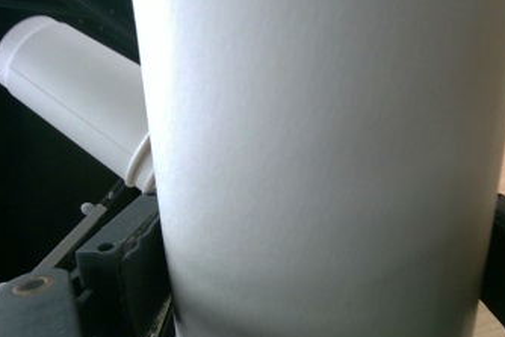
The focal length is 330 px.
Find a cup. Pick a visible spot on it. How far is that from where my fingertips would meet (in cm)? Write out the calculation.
Where the fingertips would meet: pixel (315, 197), depth ≈ 11.2 cm
Cup: pixel (333, 162), depth ≈ 5.2 cm
Ahead = object depth - fingertip depth = 5.2 - 11.2 = -6.0 cm
Right of the fingertips ≈ -0.2 cm
Down from the fingertips ≈ -0.9 cm
Straight-line distance = √(ahead² + right² + down²) = √((-6.0)² + (-0.2)² + (-0.9)²) = 6.1 cm
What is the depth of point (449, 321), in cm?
6.7
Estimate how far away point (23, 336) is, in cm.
5.0
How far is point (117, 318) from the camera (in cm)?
6.6
